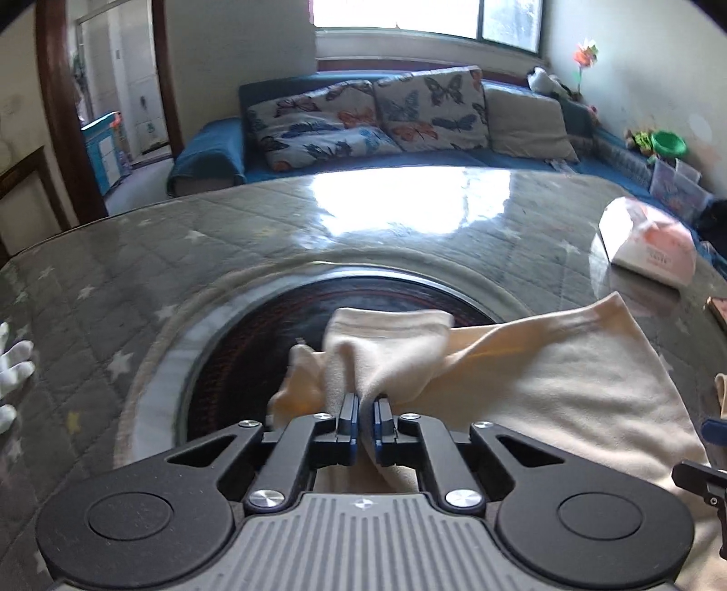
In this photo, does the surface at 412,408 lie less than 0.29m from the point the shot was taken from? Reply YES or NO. YES
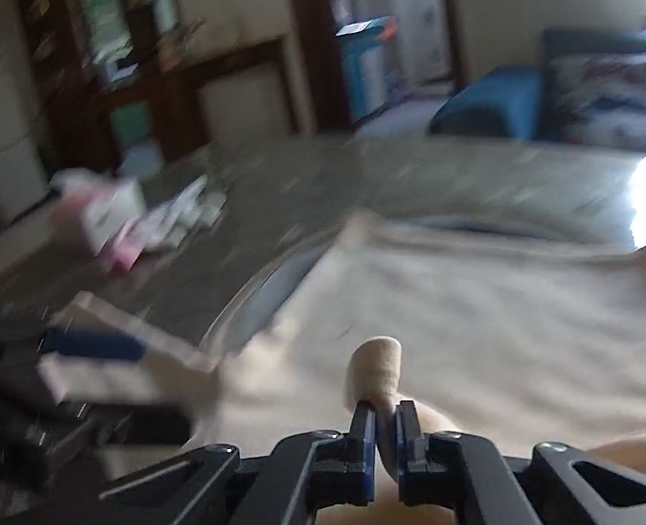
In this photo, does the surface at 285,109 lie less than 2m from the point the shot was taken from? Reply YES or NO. NO
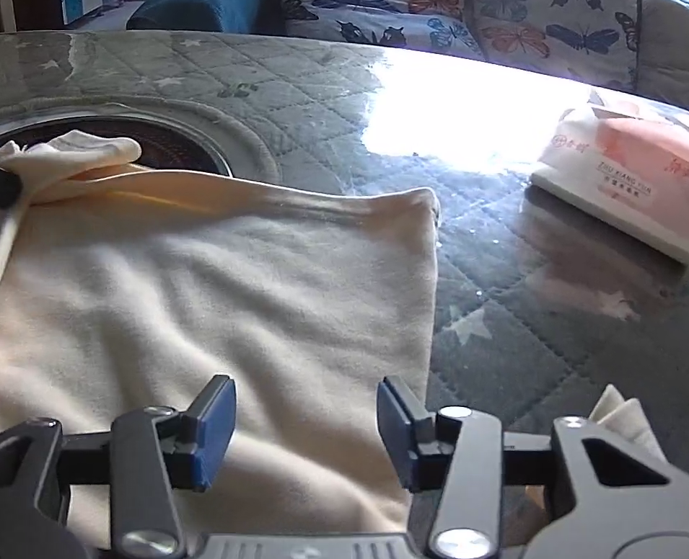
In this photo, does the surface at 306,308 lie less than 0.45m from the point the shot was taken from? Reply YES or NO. YES
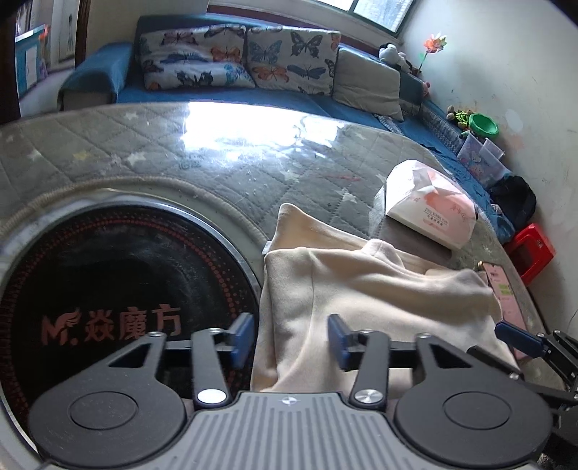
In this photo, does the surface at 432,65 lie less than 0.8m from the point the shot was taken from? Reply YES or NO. NO
